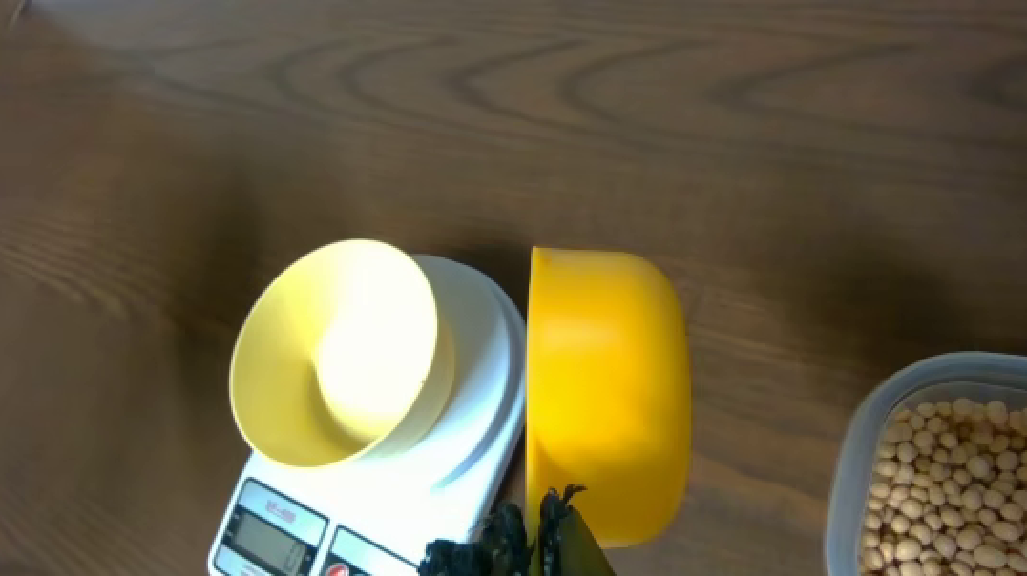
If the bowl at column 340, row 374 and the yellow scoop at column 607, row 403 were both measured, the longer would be the bowl.
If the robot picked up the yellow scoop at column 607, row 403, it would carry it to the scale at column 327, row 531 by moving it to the left in the frame.
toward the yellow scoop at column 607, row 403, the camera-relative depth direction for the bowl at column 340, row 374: closer
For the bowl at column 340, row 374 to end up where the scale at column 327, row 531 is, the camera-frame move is 0.2in to the left, 3.3in down and 0.3in back.
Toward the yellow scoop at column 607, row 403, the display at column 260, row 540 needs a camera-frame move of 6.3in to the right, 4.1in up and 9.5in back.
